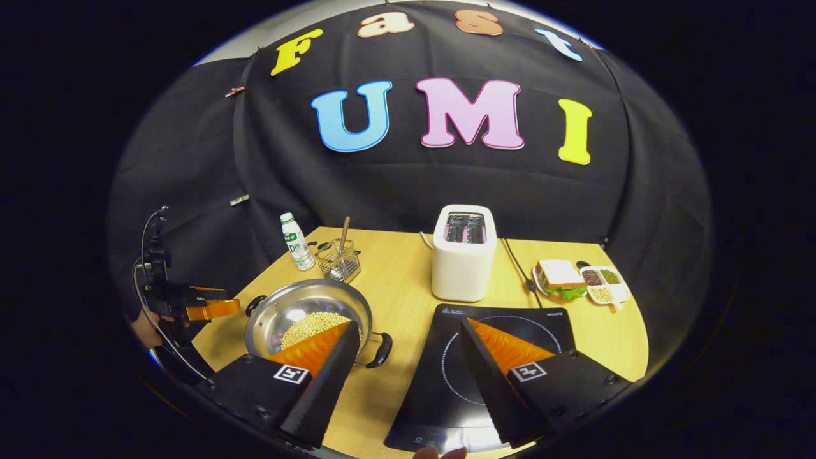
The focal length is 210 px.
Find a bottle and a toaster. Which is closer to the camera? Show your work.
Bottle: pixel (296, 243), depth ≈ 55.4 cm
Toaster: pixel (465, 254), depth ≈ 37.7 cm
Comparison: 37.7 < 55.4
Closer to the camera: toaster
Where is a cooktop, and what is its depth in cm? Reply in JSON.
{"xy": [459, 367], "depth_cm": 25.3}
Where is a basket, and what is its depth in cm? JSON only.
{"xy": [338, 261], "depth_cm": 53.7}
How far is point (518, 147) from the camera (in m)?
0.61
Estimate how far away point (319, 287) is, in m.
0.40
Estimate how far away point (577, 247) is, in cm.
55.1
